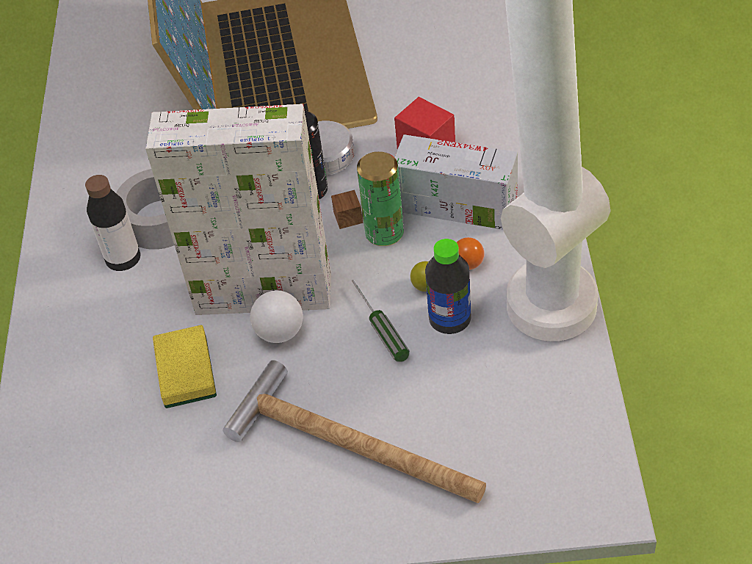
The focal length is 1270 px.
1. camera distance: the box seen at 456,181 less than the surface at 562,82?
no
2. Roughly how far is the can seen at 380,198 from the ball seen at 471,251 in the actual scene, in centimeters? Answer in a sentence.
I'd say 14 cm.
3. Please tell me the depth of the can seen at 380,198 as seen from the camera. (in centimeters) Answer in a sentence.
It's about 165 cm away.
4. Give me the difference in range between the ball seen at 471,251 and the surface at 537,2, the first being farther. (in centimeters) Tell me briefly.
About 40 cm further away.
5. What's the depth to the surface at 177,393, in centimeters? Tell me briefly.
156 cm, roughly.
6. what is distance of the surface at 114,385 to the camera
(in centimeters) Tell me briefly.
About 161 cm.
